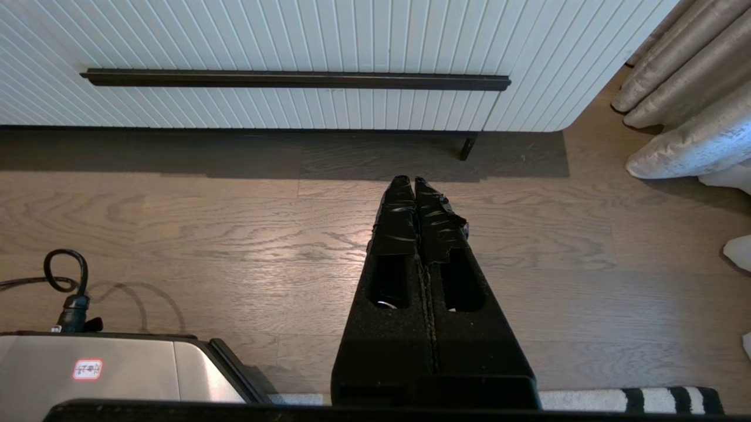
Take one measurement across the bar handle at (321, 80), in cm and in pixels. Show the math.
Physical size ≈ 59.8 cm
Endpoints: (82, 77), (510, 83)
Apparent size = √((510 - 82)² + (83 - 77)²) = 428 px
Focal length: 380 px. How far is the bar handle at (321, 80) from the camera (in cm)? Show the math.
Depth = focal length × physical size / apparent size = 380 × 59.8 / 428 = 53.1 cm
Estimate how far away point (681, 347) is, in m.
0.647
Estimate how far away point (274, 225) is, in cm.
73.7
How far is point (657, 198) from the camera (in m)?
0.747
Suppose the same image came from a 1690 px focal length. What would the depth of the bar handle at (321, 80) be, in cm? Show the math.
Depth = focal length × physical size / apparent size = 1690 × 59.8 / 428 = 236.1 cm
